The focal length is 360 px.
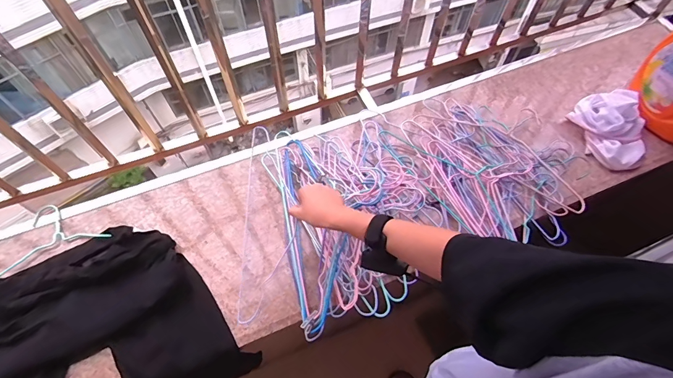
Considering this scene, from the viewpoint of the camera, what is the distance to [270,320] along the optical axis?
2.257 feet

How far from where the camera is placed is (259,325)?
0.68 metres

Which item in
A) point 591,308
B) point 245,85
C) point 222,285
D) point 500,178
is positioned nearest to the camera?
point 591,308

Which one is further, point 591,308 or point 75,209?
point 75,209

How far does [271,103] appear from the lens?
0.94 metres

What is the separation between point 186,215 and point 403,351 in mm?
929

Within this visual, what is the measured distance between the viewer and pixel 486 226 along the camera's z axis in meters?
0.76

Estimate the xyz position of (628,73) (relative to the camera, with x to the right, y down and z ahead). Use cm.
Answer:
(79.2, -31.4, 99.4)

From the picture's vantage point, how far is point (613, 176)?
0.84 meters

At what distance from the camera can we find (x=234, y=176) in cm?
85.4

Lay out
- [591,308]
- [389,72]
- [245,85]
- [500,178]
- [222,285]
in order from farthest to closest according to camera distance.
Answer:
[389,72] → [245,85] → [500,178] → [222,285] → [591,308]

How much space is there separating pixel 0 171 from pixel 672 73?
58.65 inches

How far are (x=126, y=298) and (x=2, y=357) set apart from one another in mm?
222

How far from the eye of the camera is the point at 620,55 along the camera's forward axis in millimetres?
1034

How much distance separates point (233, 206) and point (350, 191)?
272mm

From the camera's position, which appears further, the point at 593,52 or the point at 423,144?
the point at 593,52

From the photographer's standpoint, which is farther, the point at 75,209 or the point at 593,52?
the point at 593,52

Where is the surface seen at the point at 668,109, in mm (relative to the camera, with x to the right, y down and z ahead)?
(776, -186, 852)

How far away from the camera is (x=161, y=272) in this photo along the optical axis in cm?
69.1

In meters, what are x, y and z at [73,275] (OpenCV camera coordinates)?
(-0.517, 0.171, 0.696)

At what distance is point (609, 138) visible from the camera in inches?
34.05

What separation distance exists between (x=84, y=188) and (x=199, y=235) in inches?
12.80

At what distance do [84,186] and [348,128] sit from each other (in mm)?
651
